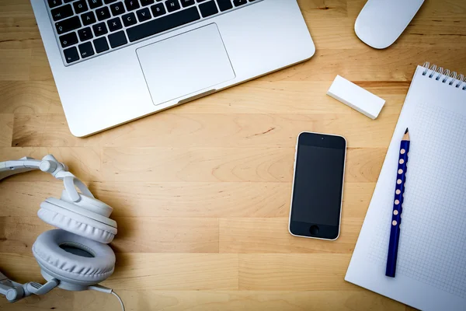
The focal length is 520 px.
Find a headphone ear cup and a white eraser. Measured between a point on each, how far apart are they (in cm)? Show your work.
Headphone ear cup: pixel (73, 259), depth ≈ 54.5 cm
White eraser: pixel (356, 97), depth ≈ 63.3 cm
Offset in the image plane ≈ 36.1 cm
Depth offset = 63.3 − 54.5 = 8.8 cm
Total distance = √(offset in the image plane² + depth offset²) = √(36.1² + 8.8²) = 37.2 cm
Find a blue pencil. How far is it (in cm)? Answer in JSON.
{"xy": [398, 206], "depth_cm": 60.9}
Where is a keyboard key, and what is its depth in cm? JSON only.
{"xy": [163, 24], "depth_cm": 61.2}
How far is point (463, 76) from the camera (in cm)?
64.3
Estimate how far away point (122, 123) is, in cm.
62.5
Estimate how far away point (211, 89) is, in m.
0.622
